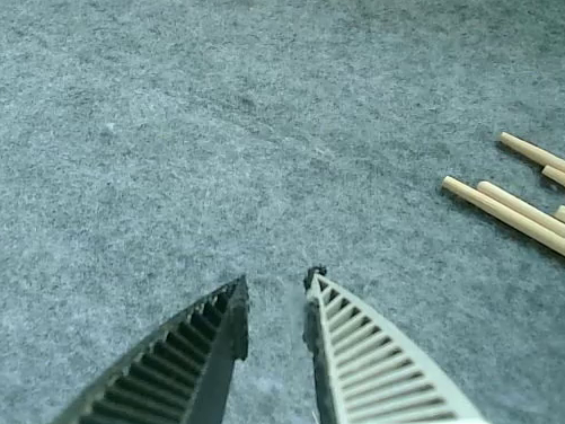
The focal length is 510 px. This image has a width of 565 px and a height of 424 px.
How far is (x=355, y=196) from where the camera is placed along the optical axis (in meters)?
0.201

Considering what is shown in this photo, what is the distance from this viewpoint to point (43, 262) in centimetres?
18.6

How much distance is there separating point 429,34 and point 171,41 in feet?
0.402

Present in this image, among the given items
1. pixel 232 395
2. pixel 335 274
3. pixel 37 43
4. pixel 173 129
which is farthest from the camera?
pixel 37 43

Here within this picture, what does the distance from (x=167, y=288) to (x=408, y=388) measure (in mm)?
114

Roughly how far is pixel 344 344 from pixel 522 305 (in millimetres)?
108

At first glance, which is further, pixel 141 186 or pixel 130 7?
pixel 130 7

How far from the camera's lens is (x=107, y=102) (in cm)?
22.4

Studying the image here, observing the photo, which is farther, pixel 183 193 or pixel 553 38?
pixel 553 38

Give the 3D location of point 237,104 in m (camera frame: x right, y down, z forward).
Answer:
(-0.020, -0.047, 0.224)

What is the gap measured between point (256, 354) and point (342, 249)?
50 millimetres

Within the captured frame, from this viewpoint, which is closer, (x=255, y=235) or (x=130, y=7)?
(x=255, y=235)

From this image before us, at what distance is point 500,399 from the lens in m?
0.166

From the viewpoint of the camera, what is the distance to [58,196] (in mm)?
200

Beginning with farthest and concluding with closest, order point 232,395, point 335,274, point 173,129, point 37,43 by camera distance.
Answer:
point 37,43, point 173,129, point 335,274, point 232,395

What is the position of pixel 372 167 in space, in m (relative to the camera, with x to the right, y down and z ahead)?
(0.037, -0.018, 0.208)

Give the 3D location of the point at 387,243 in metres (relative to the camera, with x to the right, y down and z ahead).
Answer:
(0.039, 0.012, 0.192)

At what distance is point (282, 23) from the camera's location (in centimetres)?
24.9

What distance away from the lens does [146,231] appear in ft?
0.633

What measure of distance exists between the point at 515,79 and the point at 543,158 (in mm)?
46

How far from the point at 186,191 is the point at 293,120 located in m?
0.056

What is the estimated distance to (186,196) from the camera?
0.201 metres

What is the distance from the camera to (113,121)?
21.8 centimetres
